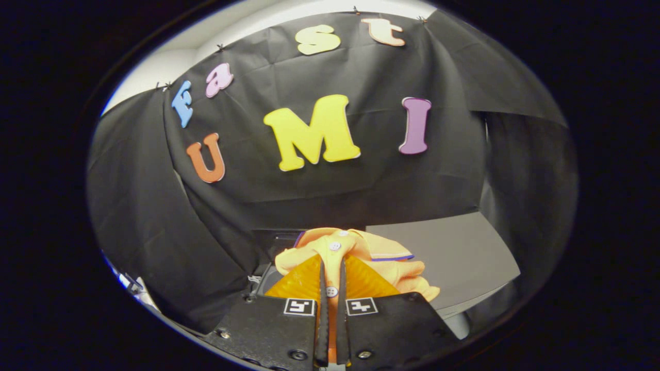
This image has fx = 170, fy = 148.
depth from camera for pixel (300,103)
Use inches.

22.6 inches

Say the depth of pixel (232,255). Use inches.

41.7 inches

I'm wondering how far pixel (384,150) is from pixel (406,161). Use inches.

4.6 inches

Quick check: how far is pixel (328,66) from pixel (220,225), in inches?

51.5 inches

Which is farther away in this picture, pixel (328,66) or pixel (406,161)?

pixel (406,161)

